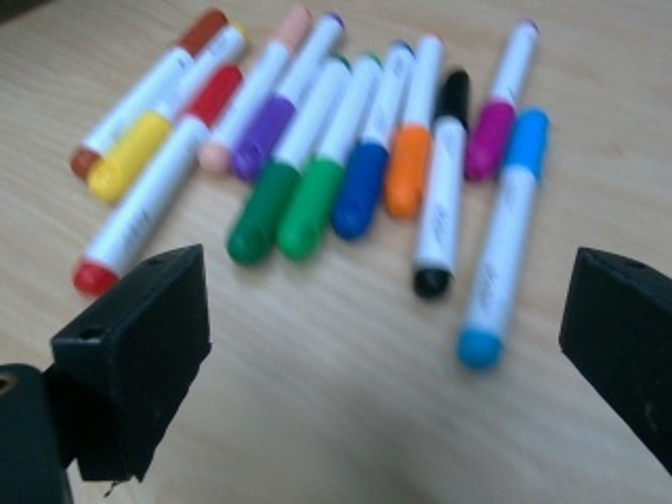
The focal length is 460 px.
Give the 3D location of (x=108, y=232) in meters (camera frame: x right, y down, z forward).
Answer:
(-0.085, -0.007, 0.169)

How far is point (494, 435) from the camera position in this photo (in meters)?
0.143

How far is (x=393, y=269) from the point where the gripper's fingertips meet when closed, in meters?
0.068

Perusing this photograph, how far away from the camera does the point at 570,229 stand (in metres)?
0.193

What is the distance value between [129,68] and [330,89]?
0.391 ft

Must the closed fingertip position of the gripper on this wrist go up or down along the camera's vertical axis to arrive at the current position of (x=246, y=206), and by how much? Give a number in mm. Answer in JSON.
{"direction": "up", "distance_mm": 24}

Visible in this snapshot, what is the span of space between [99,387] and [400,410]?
105 millimetres

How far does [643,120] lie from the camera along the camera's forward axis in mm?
237

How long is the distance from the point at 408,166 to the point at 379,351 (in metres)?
0.079

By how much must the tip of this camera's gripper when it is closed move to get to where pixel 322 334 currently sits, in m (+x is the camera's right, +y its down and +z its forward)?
(-0.014, 0.023, 0.050)

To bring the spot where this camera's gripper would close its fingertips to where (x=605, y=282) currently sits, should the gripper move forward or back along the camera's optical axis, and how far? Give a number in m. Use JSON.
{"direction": "back", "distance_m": 0.031}

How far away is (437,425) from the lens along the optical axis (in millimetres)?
145

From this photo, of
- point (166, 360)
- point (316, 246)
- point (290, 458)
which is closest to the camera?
point (166, 360)

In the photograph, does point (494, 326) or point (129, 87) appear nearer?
point (494, 326)

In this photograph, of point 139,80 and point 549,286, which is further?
point 139,80

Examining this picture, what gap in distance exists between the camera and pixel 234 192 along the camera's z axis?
0.658ft

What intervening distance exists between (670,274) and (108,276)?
216mm

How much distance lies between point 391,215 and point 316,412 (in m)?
0.088

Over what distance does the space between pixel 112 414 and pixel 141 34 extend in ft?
0.906

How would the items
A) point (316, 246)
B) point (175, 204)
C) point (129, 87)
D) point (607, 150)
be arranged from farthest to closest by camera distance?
point (129, 87) → point (607, 150) → point (175, 204) → point (316, 246)

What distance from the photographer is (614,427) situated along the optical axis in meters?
0.145

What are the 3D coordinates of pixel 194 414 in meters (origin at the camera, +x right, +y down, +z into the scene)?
(-0.045, 0.052, 0.146)

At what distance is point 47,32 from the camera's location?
275 mm

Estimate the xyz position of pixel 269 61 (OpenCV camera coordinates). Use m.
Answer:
(-0.034, -0.098, 0.235)

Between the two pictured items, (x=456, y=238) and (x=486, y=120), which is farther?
(x=486, y=120)

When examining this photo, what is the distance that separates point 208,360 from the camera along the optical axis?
156 mm

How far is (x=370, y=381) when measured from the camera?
15.3cm
